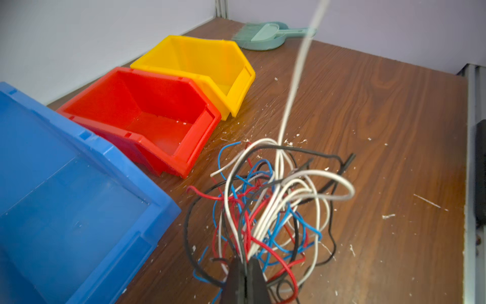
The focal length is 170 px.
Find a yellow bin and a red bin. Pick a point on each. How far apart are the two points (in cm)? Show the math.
Yellow bin: pixel (213, 62), depth ~ 34.9 cm
Red bin: pixel (150, 112), depth ~ 33.0 cm
Offset across the image ~ 15.5 cm
Depth offset = 34.9 - 33.0 = 1.9 cm
Total distance = sqrt(offset across the image**2 + depth offset**2) = sqrt(15.5**2 + 1.9**2) = 15.6 cm
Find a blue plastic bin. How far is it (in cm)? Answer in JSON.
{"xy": [86, 217], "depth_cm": 22.5}
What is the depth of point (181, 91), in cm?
26.4
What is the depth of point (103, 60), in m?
0.443
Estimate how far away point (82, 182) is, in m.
0.254
